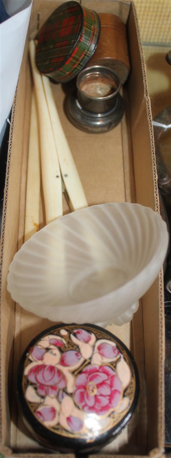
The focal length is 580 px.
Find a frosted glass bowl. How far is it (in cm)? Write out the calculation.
Position in the image: (90, 264)
Endpoints: (11, 296), (167, 233)
Apparent size = √((167 - 11)² + (296 - 233)²) = 168 px
Real size ≈ 12.9 cm
Distance from the camera = focal length × real size / apparent size = 580 × 12.9 / 168 = 44.5 cm
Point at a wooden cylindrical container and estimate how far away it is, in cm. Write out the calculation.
Position in the image: (112, 46)
Endpoints: (108, 12), (122, 83)
Apparent size = √((122 - 108)² + (83 - 12)²) = 72 px
Real size ≈ 7.0 cm
Distance from the camera = focal length × real size / apparent size = 580 × 7.0 / 72 = 56.4 cm
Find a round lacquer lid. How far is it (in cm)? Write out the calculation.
Position in the image: (76, 387)
Endpoints: (70, 451), (84, 325)
Apparent size = √((84 - 70)² + (451 - 325)²) = 127 px
Real size ≈ 8.9 cm
Distance from the camera = focal length × real size / apparent size = 580 × 8.9 / 127 = 40.6 cm
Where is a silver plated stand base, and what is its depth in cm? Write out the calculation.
Position in the image: (93, 117)
Endpoints: (67, 114), (122, 117)
Apparent size = √((122 - 67)² + (117 - 114)²) = 55 px
Real size ≈ 5.4 cm
Distance from the camera = focal length × real size / apparent size = 580 × 5.4 / 55 = 56.9 cm
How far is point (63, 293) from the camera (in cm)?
44.1
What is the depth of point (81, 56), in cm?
53.2
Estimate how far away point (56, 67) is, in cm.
54.0
